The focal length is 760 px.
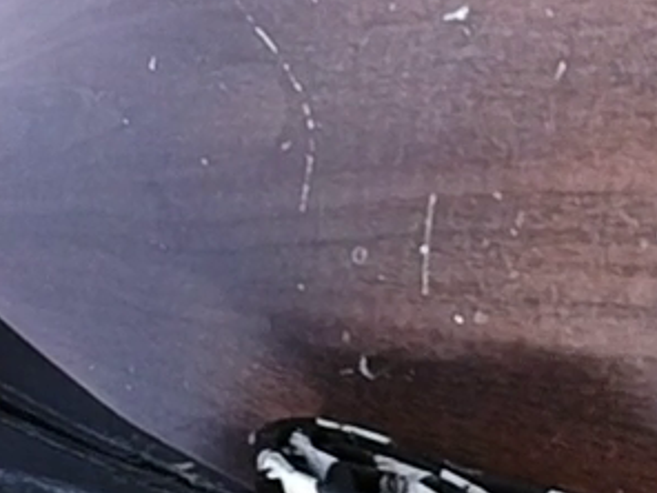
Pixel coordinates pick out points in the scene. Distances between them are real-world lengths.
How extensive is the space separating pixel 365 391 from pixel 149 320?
88 mm

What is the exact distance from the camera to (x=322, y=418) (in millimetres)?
152

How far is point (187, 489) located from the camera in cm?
11.8

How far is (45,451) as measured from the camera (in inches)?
4.50

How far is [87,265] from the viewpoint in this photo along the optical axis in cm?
24.6

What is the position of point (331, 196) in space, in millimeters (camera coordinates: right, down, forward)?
(1, -10, 158)

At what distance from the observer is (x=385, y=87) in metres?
0.150

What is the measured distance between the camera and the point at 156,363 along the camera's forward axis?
8.05 inches

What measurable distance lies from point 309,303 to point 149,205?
8.0 centimetres

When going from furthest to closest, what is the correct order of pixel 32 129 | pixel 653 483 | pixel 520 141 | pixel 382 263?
pixel 32 129, pixel 382 263, pixel 520 141, pixel 653 483

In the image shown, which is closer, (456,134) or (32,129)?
(456,134)

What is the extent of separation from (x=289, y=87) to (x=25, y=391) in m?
0.091

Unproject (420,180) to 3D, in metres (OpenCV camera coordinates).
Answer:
(0.017, -0.012, 0.140)

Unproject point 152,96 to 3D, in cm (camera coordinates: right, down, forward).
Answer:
(-5.5, -4.6, 22.6)

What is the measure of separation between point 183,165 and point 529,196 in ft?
0.370

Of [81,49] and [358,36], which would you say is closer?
[358,36]

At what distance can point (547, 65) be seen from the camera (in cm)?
12.1

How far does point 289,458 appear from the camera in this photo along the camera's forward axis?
11.2cm

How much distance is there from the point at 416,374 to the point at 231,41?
107 millimetres

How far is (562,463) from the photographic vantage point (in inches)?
4.35

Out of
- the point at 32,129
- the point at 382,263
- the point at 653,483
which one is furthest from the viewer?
the point at 32,129
